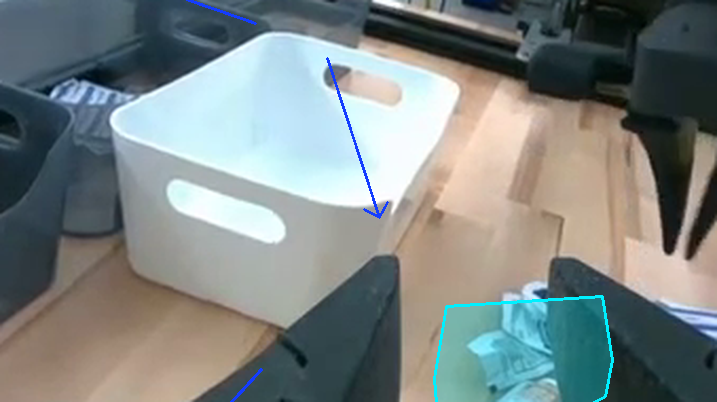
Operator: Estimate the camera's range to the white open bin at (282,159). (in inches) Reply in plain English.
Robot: The camera is 18 inches from the white open bin at (282,159).
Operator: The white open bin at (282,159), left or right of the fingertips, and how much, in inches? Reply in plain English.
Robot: Roughly 4 inches to the left.
